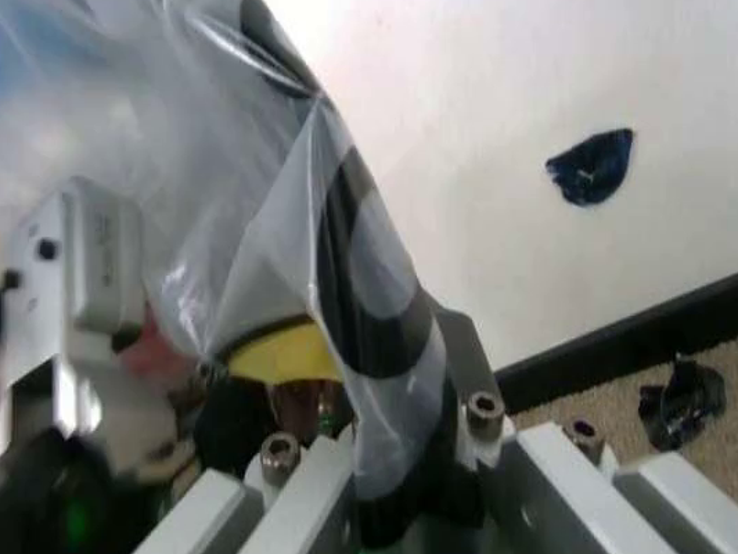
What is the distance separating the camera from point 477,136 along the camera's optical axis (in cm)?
41.3

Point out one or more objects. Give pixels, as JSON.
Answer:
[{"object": "bag", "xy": [184, 144]}]

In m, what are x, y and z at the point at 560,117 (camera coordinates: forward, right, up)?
(0.391, 0.161, 0.101)

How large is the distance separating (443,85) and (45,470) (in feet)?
1.22

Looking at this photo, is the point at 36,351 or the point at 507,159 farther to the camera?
the point at 507,159

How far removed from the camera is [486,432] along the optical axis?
9.4 centimetres

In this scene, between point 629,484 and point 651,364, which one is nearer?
point 629,484

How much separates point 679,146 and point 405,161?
22.5 cm

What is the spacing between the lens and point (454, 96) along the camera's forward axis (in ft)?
1.32

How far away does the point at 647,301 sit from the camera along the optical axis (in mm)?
439

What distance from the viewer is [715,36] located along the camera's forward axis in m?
0.34

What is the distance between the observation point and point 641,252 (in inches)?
16.58

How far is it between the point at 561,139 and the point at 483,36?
0.309 ft

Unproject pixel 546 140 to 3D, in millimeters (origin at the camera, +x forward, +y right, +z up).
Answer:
(401, 153, 88)

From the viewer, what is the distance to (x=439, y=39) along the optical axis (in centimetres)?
38.7

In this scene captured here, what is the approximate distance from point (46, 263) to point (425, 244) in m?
0.38

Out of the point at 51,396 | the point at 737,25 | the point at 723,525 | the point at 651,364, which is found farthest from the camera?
the point at 651,364

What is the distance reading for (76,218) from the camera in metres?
0.13
